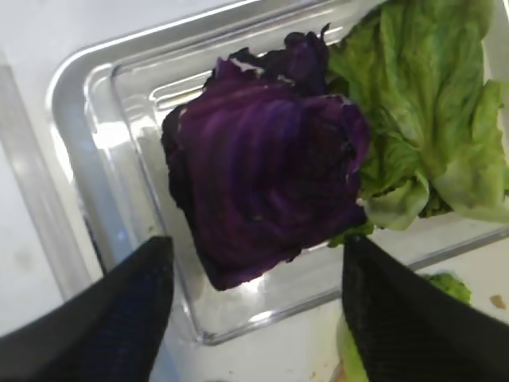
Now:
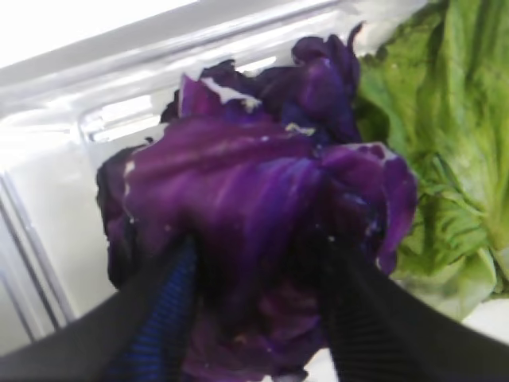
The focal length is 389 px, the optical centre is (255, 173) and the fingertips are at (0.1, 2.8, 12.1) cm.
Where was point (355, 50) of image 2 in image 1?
[325, 41]
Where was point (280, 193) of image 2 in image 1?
[276, 122]
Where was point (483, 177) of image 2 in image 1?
[414, 122]
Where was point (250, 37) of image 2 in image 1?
[259, 31]
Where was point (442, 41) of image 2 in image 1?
[379, 33]
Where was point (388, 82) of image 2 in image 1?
[349, 63]
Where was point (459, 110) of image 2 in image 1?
[393, 77]
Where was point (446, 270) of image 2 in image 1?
[397, 191]
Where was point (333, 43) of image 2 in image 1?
[311, 36]
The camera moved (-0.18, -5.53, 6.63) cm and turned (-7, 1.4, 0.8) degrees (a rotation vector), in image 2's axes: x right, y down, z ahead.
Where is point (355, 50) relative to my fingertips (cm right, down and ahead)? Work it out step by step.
In image 1: (325, 41)
Lens distortion: small
With the camera's turn undone = (325, 41) rotated by (7, -1.4, -0.8) degrees = (316, -15)
Parallax in y = -15 - 50 = -65 px
Pixels from centre = -15 - 173 = -188 px
Depth = (focal length * move down - pixels from centre * move ahead) / parallax = (389 * (-5.53) - (-188) * 6.63) / (-65) = (-2151.17 - (-1246.44)) / (-65) = -904.73 / (-65) = 13.9 cm
Right of the camera = (x - centre x) * depth / focal length = (355 - 255) * 13.9 / 389 = 3.6 cm
Down from the camera = (y - centre y) * depth / focal length = (50 - 173) * 13.9 / 389 = -4.4 cm
Offset = (right, down, depth) - fingertips = (3.6, -4.4, 13.9) - (0.1, 2.8, 12.1) = (3.5, -7.2, 1.8) cm
Between the fingers? no
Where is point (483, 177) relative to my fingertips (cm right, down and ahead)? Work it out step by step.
In image 1: (414, 122)
Lens distortion: small
With the camera's turn undone = (414, 122) rotated by (7, -1.4, -0.8) degrees = (406, 71)
Parallax in y = 71 - 177 = -106 px
Pixels from centre = 71 - 173 = -102 px
Depth = (focal length * move down - pixels from centre * move ahead) / parallax = (389 * (-5.53) - (-102) * 6.63) / (-106) = (-2151.17 - (-676.26)) / (-106) = -1474.91 / (-106) = 13.9 cm
Right of the camera = (x - centre x) * depth / focal length = (483 - 255) * 13.9 / 389 = 8.1 cm
Down from the camera = (y - centre y) * depth / focal length = (177 - 173) * 13.9 / 389 = 0.1 cm
Offset = (right, down, depth) - fingertips = (8.1, 0.1, 13.9) - (0.1, 2.8, 12.1) = (8.0, -2.7, 1.8) cm
Between the fingers? no
